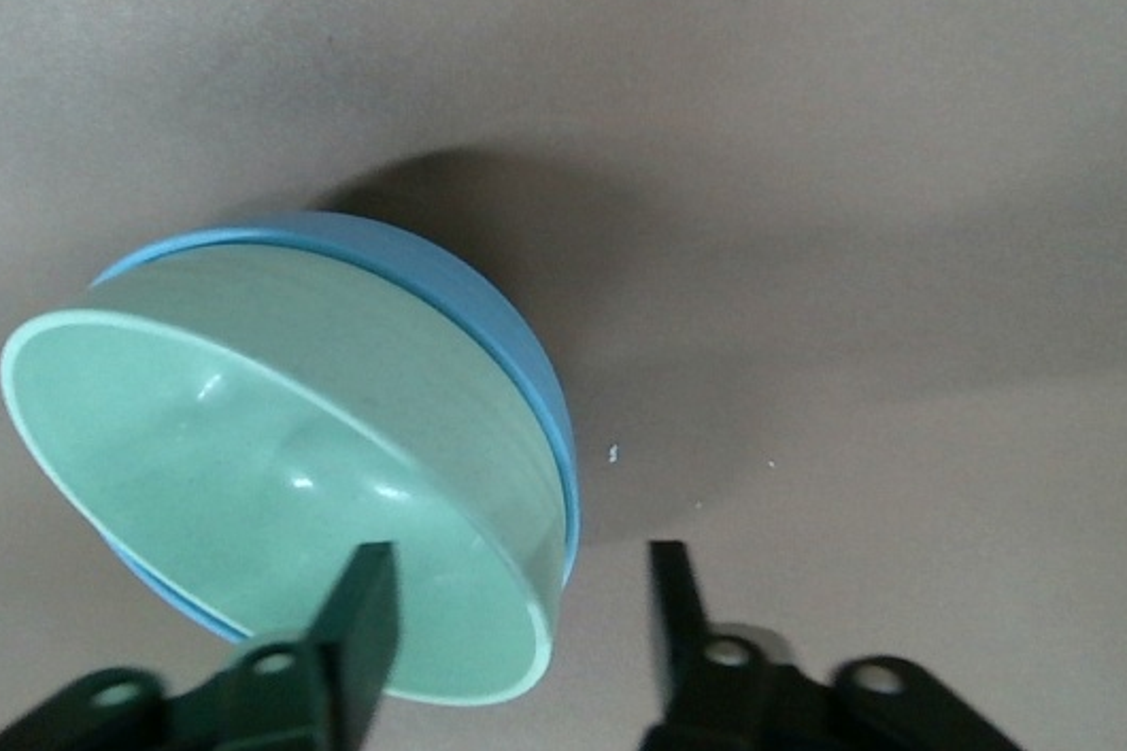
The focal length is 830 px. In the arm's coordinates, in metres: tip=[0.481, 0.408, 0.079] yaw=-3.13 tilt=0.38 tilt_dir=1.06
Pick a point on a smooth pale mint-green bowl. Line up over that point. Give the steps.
Smooth pale mint-green bowl: pixel (251, 411)
Spot straight below the gripper: (521, 581)
Error right in the picture ≈ -0.093 m
Error up in the picture ≈ -0.009 m (as if seen from straight overhead; perspective puts the point's pixel above the landing spot)
Picture right, in the arm's axes = (cos(yaw), sin(yaw)) = (cos(-3.13), sin(-3.13)) = (-1.000, -0.012)
Picture up, in the arm's axes = (-sin(yaw), cos(yaw)) = (0.012, -1.000)
Move = error right * picture right + error up * picture up = -0.093 * (-1.000, -0.012) + (-0.009) * (0.012, -1.000) = (0.093, 0.010) m
Target = tip + move = (0.481, 0.408) + (0.093, 0.010) = (0.574, 0.418) m
Length of the move = sqrt(0.093^2 + 0.010^2) = 0.094 m
Lined up before moving (within 0.02 m)? 0.094 >= 0.02, so no
